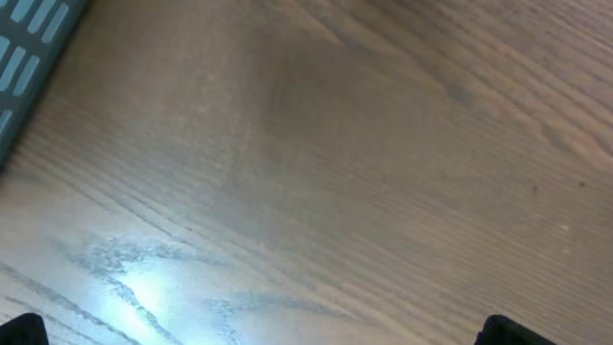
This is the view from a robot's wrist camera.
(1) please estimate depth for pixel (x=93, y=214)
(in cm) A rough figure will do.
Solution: 31 cm
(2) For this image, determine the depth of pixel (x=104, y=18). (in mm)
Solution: 315 mm
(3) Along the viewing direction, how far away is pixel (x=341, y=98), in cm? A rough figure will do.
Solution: 34 cm
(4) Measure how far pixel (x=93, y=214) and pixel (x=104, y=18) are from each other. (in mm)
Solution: 144 mm
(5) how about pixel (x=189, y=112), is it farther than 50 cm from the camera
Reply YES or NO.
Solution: NO
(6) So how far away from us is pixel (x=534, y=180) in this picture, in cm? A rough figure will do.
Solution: 36 cm
